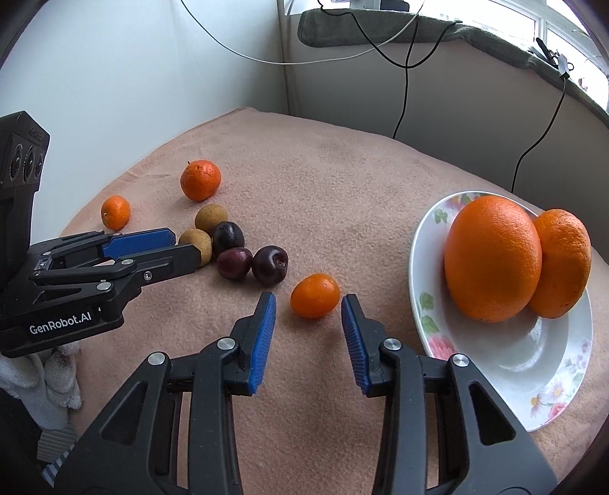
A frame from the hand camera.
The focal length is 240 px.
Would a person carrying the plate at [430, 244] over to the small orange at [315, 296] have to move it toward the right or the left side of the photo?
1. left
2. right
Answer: 1
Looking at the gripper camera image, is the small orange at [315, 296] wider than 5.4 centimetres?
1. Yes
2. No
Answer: 2
